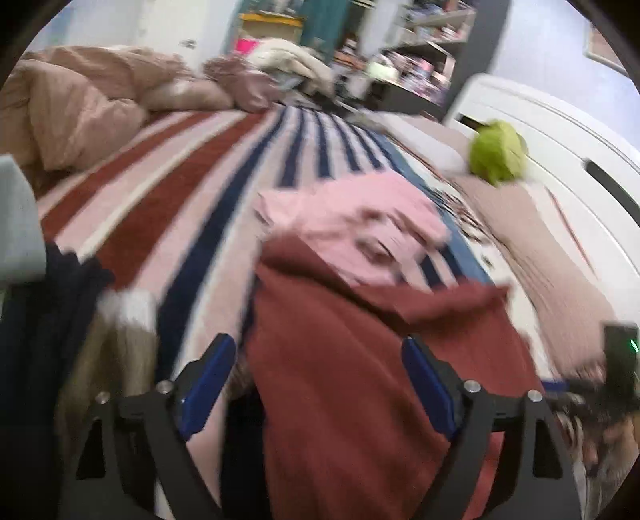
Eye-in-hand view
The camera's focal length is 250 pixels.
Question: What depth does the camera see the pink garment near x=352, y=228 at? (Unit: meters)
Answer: 0.269 metres

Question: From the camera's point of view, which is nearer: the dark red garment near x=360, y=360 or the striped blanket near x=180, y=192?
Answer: The dark red garment

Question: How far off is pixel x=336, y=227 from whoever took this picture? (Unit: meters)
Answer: 0.269 metres

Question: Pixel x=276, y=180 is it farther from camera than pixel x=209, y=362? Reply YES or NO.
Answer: YES

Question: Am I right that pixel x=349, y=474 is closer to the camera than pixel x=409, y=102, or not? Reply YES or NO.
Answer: YES

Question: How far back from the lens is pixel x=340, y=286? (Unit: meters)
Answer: 0.177 metres

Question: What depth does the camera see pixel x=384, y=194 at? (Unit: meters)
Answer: 0.330 metres

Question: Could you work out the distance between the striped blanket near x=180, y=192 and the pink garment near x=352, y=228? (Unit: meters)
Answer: 0.232 metres

